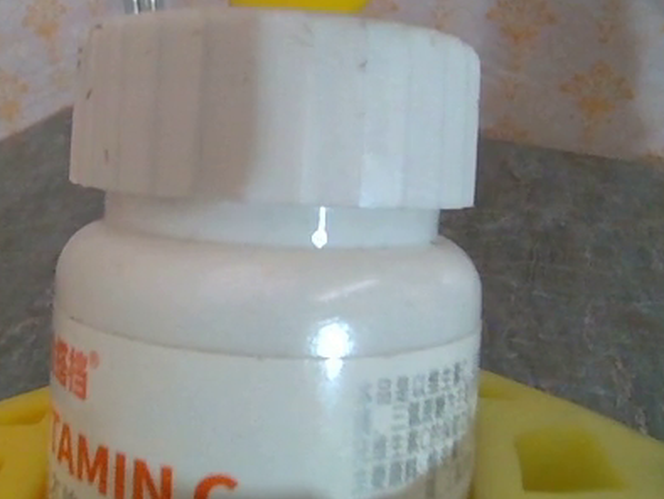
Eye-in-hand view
Input: Treating the image as a 2D array with row 0 at the bottom, is the white bottle located at 267,344 in a lower-numbered row than the white ribbed cap located at 248,105?
Output: Yes.
Input: If the items were numbered upward starting from the bottom of the picture, which of the white ribbed cap located at 248,105 or the white bottle located at 267,344 gets the larger number?
Output: The white ribbed cap.
